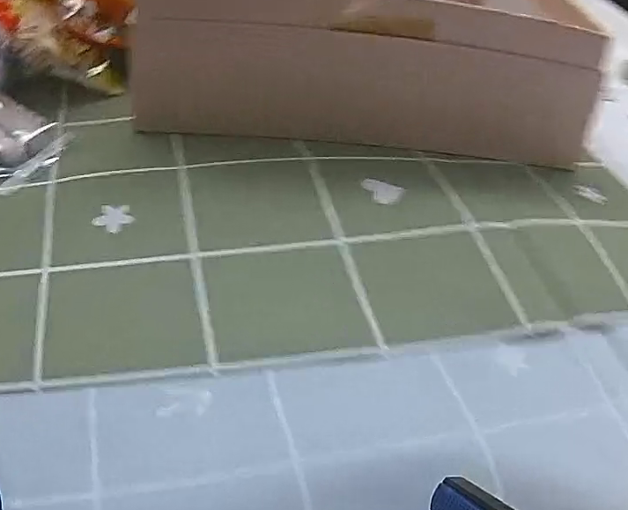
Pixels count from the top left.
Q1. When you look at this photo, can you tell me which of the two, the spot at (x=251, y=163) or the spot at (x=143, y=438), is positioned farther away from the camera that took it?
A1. The spot at (x=251, y=163).

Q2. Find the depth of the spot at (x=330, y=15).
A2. Approximately 24.6 cm.

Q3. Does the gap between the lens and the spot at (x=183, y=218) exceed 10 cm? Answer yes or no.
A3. Yes.

